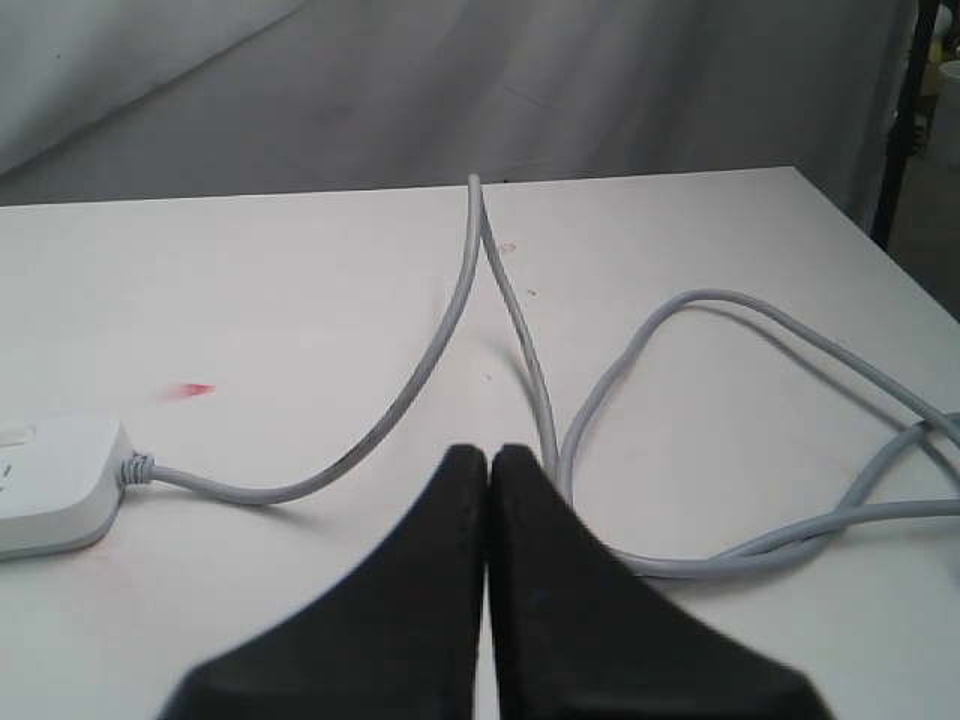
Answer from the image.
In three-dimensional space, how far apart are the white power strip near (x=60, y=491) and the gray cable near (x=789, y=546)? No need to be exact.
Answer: My estimate is 32 centimeters.
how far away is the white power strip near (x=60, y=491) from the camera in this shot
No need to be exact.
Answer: Looks like 33 centimeters.
